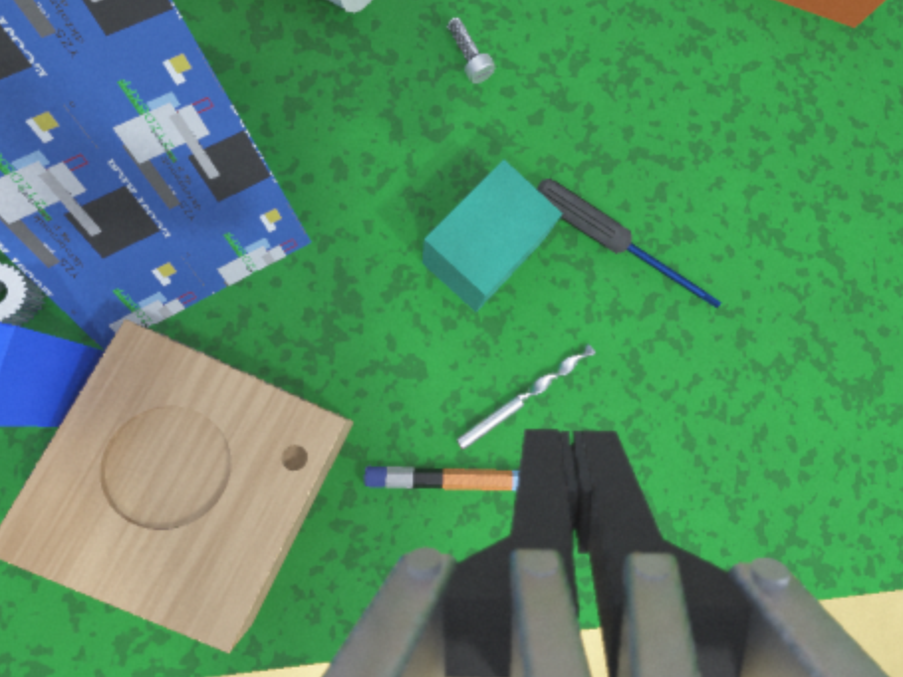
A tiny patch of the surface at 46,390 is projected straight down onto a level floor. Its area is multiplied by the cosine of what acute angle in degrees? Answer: 90
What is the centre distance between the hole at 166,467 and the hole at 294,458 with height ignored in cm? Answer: 5
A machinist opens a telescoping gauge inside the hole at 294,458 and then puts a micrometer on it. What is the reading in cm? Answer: 1
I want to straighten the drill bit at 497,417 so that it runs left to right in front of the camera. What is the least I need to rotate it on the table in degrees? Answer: 35
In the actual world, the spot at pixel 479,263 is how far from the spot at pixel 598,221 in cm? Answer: 8
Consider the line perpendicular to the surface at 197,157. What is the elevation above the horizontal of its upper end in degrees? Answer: 43
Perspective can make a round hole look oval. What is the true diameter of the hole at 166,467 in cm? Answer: 5
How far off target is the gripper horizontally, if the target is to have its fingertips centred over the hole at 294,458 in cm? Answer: 8
